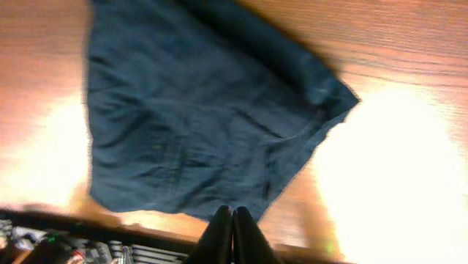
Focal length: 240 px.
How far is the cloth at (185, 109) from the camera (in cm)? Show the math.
Real size ≈ 27.5 cm
Endpoints: (87, 108), (346, 111)
Apparent size = sqrt((346 - 87)^2 + (111 - 108)^2) = 259 px
Depth = focal length * real size / apparent size = 240 * 27.5 / 259 = 25.5 cm
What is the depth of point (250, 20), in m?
0.220
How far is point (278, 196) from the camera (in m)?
0.312
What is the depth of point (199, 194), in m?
0.306
